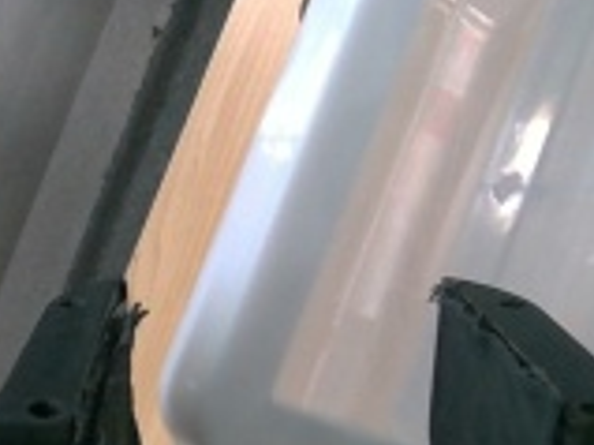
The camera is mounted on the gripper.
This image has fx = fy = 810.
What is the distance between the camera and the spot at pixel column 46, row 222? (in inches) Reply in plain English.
The spot at pixel column 46, row 222 is at a depth of 63.3 inches.
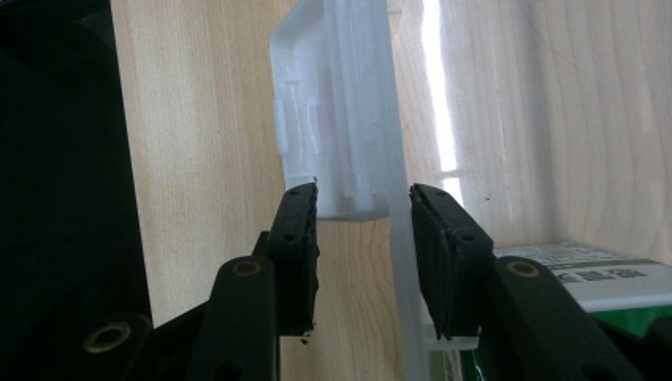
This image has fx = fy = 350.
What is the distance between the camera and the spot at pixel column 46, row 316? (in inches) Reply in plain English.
The spot at pixel column 46, row 316 is at a depth of 8.3 inches.
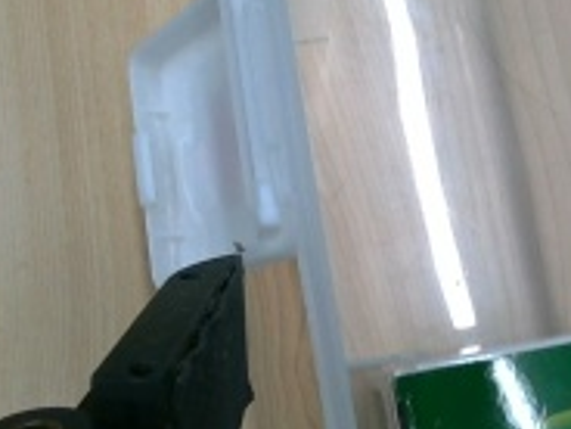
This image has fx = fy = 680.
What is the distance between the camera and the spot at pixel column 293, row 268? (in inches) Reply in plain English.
The spot at pixel column 293, row 268 is at a depth of 9.2 inches.
